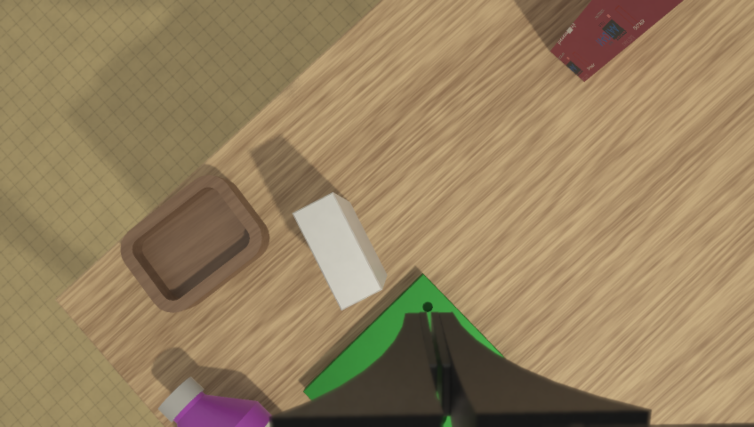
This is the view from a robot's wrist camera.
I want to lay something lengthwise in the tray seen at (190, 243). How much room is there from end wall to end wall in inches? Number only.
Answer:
3
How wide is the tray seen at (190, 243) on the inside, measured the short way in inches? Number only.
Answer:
2
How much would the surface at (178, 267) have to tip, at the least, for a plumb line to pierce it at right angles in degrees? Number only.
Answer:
0
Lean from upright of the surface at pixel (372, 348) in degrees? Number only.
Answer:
90
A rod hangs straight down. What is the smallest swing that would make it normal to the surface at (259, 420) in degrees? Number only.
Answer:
73
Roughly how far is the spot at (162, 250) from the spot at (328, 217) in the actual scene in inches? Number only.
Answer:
7
